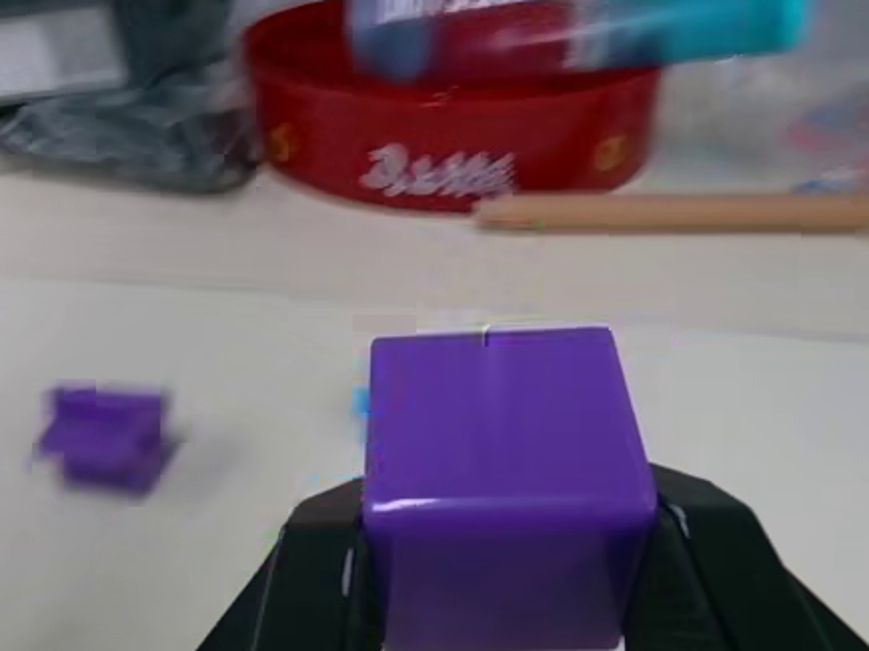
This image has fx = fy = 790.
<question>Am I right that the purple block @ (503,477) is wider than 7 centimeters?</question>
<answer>No</answer>
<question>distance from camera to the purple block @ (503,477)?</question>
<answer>7.8 centimeters</answer>
